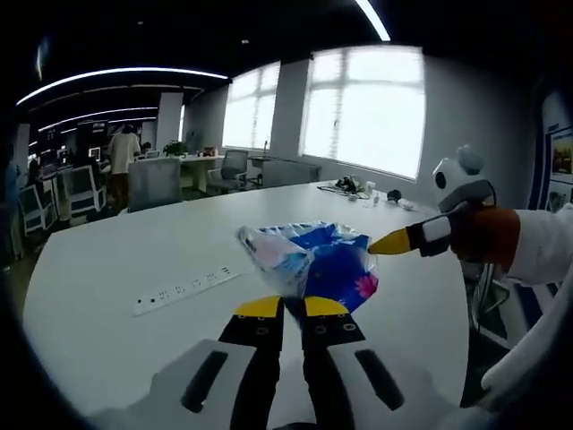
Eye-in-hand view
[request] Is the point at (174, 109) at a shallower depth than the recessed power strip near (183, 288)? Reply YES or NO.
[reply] NO.
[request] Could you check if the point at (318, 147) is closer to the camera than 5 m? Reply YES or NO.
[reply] YES.
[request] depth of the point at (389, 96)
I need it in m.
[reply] 1.75 m or so.
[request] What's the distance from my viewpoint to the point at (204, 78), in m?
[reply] It's roughly 3.59 m from the lens.
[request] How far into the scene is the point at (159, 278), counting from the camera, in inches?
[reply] 14 in.
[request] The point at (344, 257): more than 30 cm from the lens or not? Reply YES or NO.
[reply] NO.
